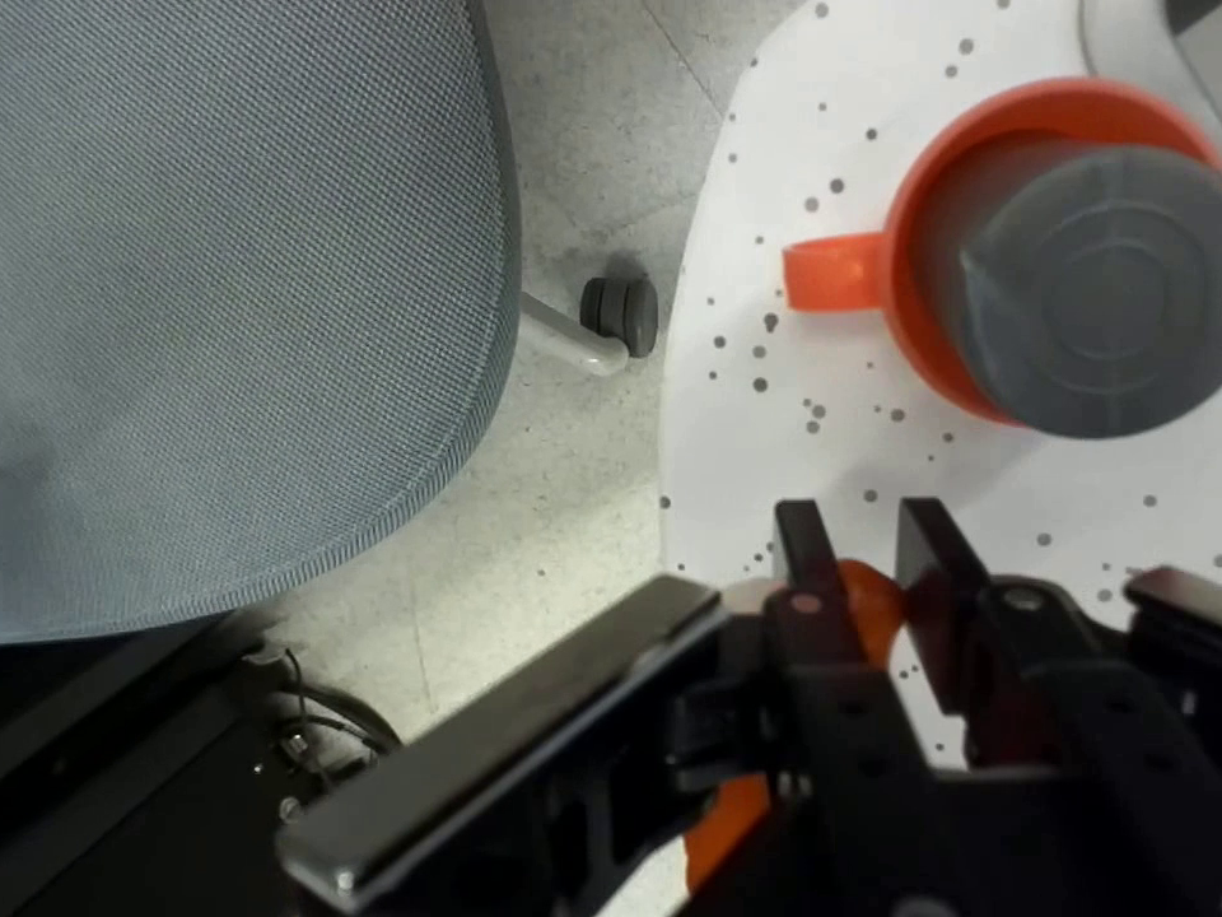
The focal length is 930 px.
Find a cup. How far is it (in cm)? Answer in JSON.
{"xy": [1057, 271], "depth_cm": 12.9}
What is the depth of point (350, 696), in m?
0.888
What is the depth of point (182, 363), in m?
0.339
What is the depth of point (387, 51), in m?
0.306
